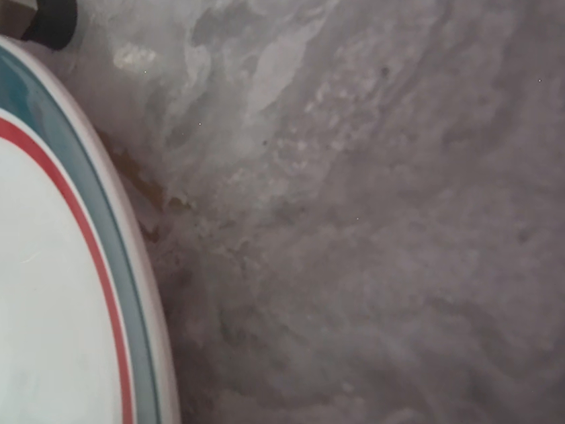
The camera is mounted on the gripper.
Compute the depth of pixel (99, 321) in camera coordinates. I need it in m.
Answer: Roughly 0.105 m.
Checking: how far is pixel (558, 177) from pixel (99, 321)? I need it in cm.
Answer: The distance is about 9.1 cm.
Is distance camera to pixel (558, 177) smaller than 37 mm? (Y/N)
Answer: N
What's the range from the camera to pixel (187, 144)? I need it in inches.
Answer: 4.0 in from the camera.
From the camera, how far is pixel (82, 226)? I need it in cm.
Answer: It's 10.4 cm away.
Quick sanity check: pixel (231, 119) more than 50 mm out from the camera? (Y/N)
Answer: Y
